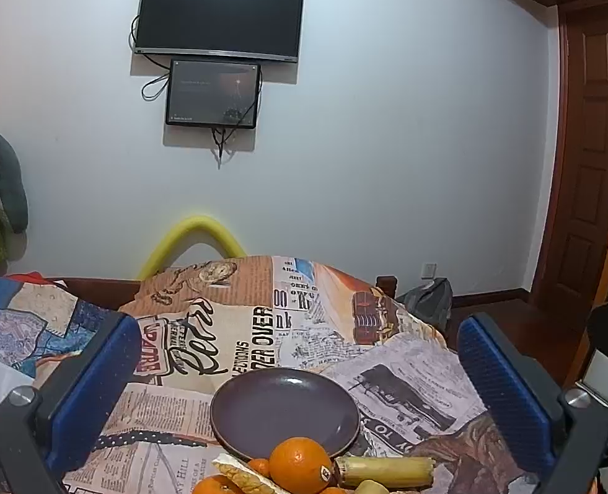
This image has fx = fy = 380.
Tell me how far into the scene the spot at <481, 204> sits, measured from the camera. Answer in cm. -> Roughly 207.4 centimeters.
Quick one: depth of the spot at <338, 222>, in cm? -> Roughly 188.2 centimeters.
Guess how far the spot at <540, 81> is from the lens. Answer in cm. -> Roughly 195.0 centimeters.
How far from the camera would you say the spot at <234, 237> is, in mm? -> Roughly 1773 millimeters.
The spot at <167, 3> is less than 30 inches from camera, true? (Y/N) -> N.
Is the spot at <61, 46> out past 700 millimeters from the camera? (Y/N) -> Y.
